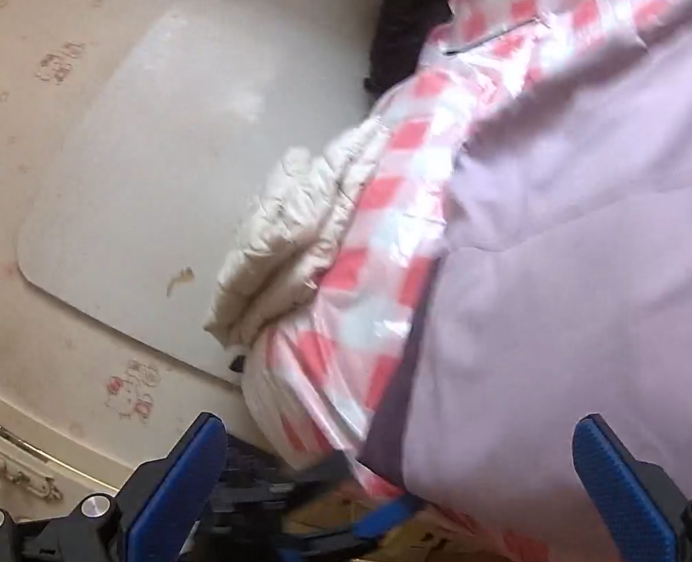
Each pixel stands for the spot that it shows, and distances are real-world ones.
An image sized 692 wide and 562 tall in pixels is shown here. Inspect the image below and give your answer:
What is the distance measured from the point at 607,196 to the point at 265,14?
0.933 m

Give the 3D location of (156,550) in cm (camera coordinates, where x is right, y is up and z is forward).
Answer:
(-4.1, -5.4, 6.9)

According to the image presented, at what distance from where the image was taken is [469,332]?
0.970 feet

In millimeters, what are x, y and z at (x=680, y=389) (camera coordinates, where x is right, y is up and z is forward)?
(141, -45, 136)

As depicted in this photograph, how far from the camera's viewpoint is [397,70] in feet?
2.471

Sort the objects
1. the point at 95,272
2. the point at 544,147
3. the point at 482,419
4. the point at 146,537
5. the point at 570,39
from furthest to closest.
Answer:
the point at 95,272
the point at 570,39
the point at 544,147
the point at 482,419
the point at 146,537

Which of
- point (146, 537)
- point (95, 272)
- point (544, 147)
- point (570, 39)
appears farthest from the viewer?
point (95, 272)

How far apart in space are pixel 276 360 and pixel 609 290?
346 mm

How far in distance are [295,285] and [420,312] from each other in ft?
0.487

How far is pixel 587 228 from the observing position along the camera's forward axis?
223 millimetres

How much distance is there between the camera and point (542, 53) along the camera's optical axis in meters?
0.476

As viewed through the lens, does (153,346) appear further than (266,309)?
Yes

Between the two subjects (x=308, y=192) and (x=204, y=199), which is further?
(x=204, y=199)

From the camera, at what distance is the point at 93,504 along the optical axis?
2.62 inches

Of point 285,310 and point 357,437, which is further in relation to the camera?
point 285,310

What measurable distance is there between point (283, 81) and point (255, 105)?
0.089m

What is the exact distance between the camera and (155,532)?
0.230 ft

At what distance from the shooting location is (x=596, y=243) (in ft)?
0.697

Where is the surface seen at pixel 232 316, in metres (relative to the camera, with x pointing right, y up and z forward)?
(-0.143, -0.044, 0.524)

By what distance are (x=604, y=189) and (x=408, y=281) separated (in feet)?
0.665

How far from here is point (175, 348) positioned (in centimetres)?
72.6

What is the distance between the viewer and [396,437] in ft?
1.026

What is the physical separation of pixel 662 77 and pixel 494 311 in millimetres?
209
